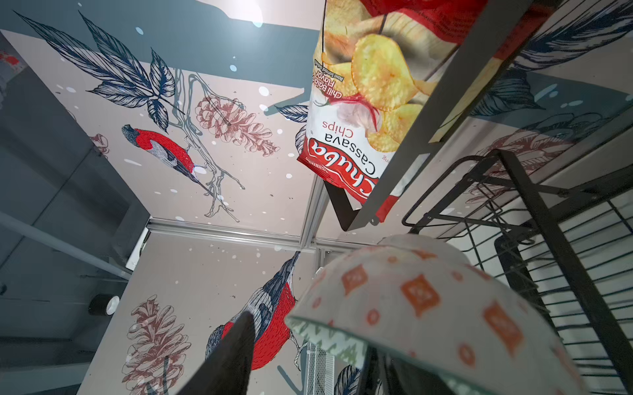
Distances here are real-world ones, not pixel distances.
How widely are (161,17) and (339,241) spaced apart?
2.324 feet

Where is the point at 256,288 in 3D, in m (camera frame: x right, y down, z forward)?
(-0.193, 0.288, 0.729)

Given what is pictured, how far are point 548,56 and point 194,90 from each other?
54.2 cm

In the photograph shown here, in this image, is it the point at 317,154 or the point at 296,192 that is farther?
the point at 296,192

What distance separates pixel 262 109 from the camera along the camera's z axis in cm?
41.1

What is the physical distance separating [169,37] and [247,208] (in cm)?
43.8

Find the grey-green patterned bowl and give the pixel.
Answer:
(411, 308)

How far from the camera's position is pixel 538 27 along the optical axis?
14.7 cm

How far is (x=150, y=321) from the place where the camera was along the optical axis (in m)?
0.64

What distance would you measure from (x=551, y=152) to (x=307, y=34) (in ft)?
1.62

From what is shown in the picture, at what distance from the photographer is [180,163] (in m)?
0.54

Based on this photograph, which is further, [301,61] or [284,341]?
[284,341]

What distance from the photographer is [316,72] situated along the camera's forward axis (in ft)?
0.81

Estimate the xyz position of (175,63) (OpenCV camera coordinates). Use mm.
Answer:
(-224, -197, 355)

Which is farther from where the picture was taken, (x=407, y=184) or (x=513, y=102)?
(x=513, y=102)

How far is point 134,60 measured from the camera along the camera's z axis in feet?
1.17

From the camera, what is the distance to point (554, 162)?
426 millimetres

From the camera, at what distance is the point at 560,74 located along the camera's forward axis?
32.1cm
